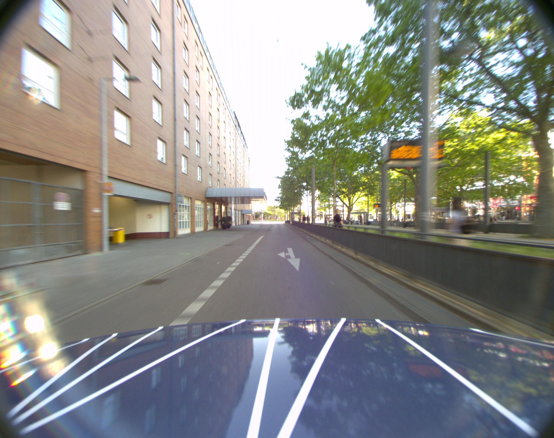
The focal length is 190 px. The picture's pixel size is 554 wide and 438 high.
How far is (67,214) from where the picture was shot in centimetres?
904

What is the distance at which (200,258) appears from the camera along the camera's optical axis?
29.4 feet

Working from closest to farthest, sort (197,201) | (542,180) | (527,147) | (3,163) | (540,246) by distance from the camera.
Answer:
(3,163) → (540,246) → (542,180) → (197,201) → (527,147)

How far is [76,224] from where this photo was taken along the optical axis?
8985mm

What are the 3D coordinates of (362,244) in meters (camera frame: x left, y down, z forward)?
(-2.61, 0.71, 6.00)

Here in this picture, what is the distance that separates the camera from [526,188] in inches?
1193

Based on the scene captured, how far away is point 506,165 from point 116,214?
53489 mm

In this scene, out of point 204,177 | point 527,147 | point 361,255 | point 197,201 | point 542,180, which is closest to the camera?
point 361,255

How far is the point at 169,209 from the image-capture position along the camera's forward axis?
56.9 feet

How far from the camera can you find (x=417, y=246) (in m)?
3.62

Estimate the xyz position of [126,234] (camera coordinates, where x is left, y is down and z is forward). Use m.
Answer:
(12.05, 1.06, 15.49)

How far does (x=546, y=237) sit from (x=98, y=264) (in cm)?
2226

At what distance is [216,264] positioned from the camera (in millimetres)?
7634

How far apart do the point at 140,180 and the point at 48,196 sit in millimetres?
4147

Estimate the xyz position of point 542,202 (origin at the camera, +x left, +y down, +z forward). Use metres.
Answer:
(-15.06, -1.07, 11.06)

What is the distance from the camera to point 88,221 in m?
9.04

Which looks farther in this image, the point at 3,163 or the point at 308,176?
the point at 308,176

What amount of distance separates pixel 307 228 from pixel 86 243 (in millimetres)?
14687

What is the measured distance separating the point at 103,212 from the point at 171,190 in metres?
7.14

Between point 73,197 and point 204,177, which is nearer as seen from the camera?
point 73,197

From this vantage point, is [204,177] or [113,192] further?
[204,177]

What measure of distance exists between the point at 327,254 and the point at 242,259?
3687 millimetres

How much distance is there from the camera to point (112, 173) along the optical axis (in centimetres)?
1043
